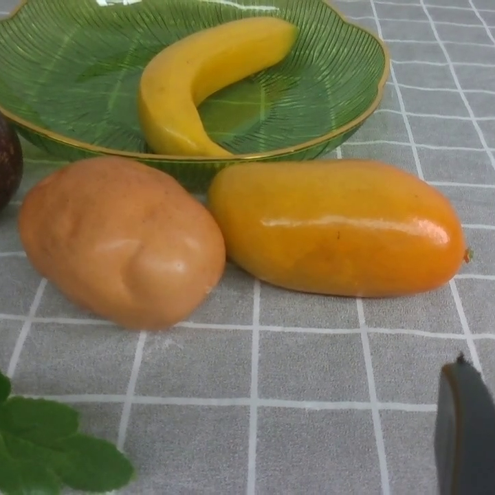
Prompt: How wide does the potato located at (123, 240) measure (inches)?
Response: Looks like 3.3 in.

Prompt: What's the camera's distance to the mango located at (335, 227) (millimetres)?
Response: About 265 mm from the camera.

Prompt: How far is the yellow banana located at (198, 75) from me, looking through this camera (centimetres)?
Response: About 38.1 cm.

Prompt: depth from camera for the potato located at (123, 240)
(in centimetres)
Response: 23.6 cm from the camera.

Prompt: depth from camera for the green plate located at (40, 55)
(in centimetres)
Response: Maybe 41.3 cm.

